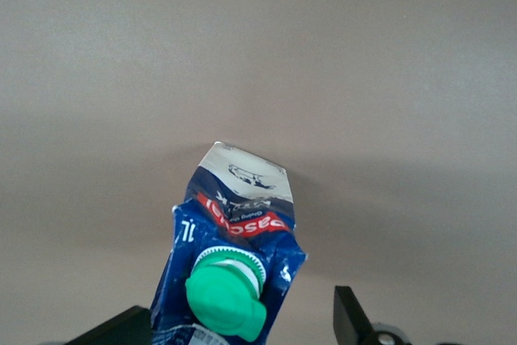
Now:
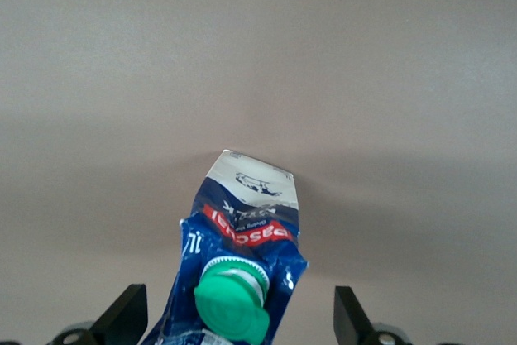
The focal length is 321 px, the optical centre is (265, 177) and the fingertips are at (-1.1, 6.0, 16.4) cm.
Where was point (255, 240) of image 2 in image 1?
[250, 231]
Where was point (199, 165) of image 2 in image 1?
[189, 157]
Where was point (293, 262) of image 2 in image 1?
[291, 254]
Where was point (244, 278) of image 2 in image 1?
[240, 269]
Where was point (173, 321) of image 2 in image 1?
[162, 314]
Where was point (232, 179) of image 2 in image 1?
[224, 170]
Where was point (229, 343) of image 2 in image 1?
[221, 339]
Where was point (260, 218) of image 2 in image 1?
[256, 209]
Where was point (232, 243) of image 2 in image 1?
[227, 233]
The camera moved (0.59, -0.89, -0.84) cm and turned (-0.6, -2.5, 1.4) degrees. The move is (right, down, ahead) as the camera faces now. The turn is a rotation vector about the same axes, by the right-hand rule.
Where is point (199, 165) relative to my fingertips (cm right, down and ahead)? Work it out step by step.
Match in image 1: (189, 157)
Lens distortion: small
Without the rotation = (189, 157) rotated by (0.6, 2.5, -1.4) degrees = (203, 156)
Parallax in y = 156 - 165 = -9 px, too small to triangulate
Estimated depth: about 32.6 cm
Right of the camera = (x - centre x) * depth / focal length = (199 - 265) * 32.6 / 321 = -6.7 cm
Down from the camera = (y - centre y) * depth / focal length = (165 - 177) * 32.6 / 321 = -1.2 cm
Offset = (right, down, depth) - fingertips = (-6.7, -1.2, 32.6) - (-1.1, 6.0, 16.4) = (-5.6, -7.2, 16.2) cm
Is that point where the fingertips would close? no
